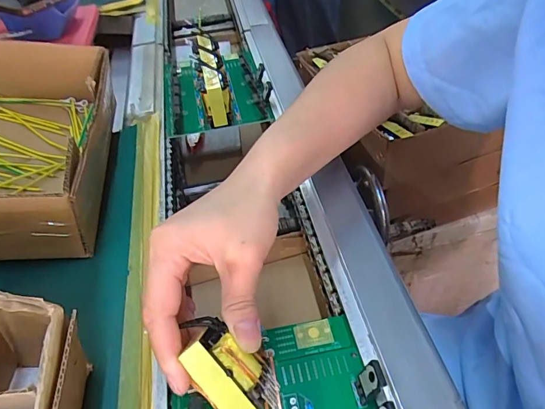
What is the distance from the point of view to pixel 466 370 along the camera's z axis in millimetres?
391

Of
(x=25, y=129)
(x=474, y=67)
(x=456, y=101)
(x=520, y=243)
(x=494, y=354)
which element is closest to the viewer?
(x=520, y=243)

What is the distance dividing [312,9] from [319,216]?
3.248 ft

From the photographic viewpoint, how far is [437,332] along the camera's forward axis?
0.463 m

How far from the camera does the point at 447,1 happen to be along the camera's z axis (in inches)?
12.20

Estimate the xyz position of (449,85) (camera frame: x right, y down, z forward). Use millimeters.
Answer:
(133, -89, 317)

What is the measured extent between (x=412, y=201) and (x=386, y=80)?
0.239 metres

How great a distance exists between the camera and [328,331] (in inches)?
11.37

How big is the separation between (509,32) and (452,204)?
393mm

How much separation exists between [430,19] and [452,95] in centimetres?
6.0

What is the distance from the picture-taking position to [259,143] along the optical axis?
0.978 ft

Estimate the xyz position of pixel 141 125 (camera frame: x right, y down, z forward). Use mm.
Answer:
(-145, -88, 462)

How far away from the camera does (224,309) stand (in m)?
0.237

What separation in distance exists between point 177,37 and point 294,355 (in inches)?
30.57

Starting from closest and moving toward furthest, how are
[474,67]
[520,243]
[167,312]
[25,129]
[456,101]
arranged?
[167,312] → [520,243] → [474,67] → [456,101] → [25,129]

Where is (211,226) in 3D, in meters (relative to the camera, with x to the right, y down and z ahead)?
(-0.035, 0.013, 0.236)

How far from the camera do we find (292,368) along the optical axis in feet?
0.895

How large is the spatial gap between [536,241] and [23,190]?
40.0 cm

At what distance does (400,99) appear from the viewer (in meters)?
0.381

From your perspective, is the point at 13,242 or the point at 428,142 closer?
the point at 13,242

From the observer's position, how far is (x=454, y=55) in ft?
0.996

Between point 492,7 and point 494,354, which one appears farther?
point 494,354

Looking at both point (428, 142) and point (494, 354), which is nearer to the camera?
point (494, 354)
